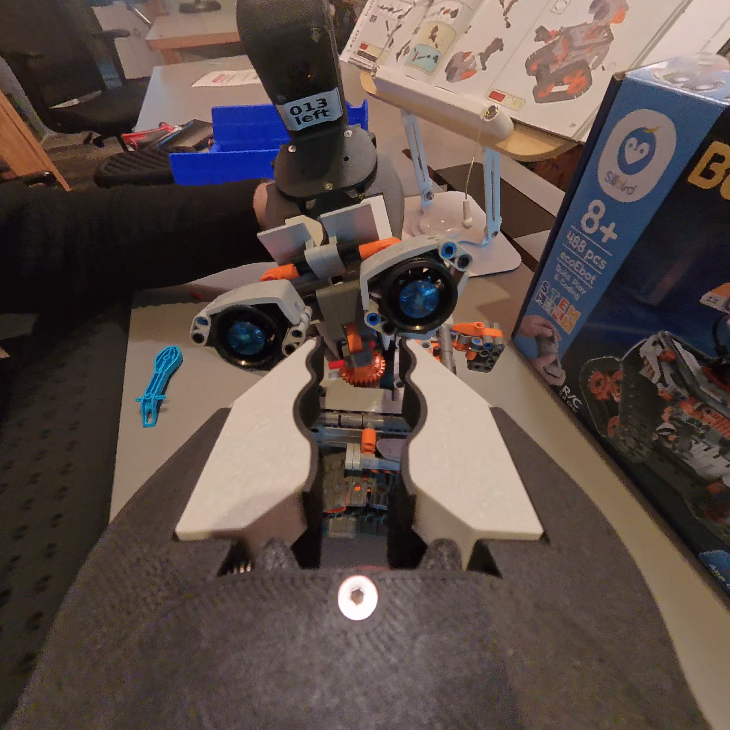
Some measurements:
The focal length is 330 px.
Between the spot at pixel (367, 352) and the spot at pixel (281, 174), which is nearer the lens?
1: the spot at pixel (367, 352) 2: the spot at pixel (281, 174)
1: the spot at pixel (367, 352)
Say the depth of the spot at pixel (201, 497).
1: 67 mm 2: 113 mm 3: 39 mm 4: 192 mm
1: 67 mm
Compute the depth of the spot at pixel (287, 685) in camera coordinates.
1: 21 mm 2: 40 mm
2: 40 mm
Estimate the distance from the camera to the spot at pixel (173, 512).
1: 32 mm 2: 129 mm 3: 64 mm
3: 64 mm
Depth estimate for the spot at pixel (240, 491), please.
1: 153 mm 2: 46 mm 3: 102 mm 4: 68 mm
4: 68 mm
Give me the depth of the spot at pixel (700, 681).
1: 284 mm 2: 192 mm
2: 192 mm
